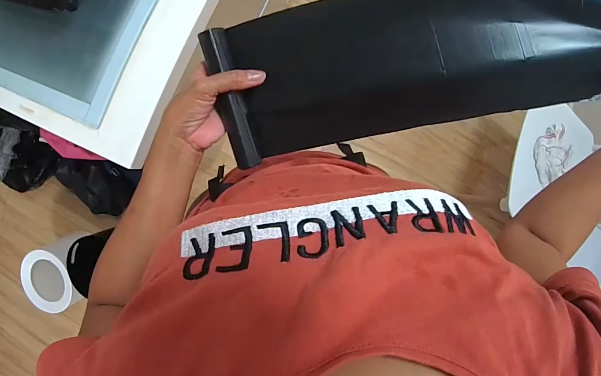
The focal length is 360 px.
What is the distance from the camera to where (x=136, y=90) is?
0.397m

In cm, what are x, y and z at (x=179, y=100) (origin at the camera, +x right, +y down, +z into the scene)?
(-11.3, -8.5, 31.9)

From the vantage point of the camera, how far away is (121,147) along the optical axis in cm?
40.2

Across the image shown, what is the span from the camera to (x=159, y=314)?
0.167 m

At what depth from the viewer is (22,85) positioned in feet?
1.228

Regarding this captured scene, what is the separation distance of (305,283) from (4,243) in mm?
1699

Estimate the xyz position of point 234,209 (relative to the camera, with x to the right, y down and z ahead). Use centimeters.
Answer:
(-4.3, 1.4, 22.6)

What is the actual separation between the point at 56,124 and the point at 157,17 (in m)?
0.198

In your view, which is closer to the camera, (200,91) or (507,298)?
(507,298)

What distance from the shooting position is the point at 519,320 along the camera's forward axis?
14.2cm

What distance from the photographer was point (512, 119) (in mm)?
1315

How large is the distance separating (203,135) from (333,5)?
10.09 inches

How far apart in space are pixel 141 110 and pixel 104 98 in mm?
57

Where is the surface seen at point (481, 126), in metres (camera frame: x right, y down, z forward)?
(0.727, -0.241, 1.270)

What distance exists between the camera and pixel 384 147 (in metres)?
1.281

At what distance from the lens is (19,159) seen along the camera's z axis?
1009 mm

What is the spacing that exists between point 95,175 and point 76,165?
3.33 inches

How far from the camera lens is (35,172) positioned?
101.3 centimetres

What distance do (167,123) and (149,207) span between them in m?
0.086
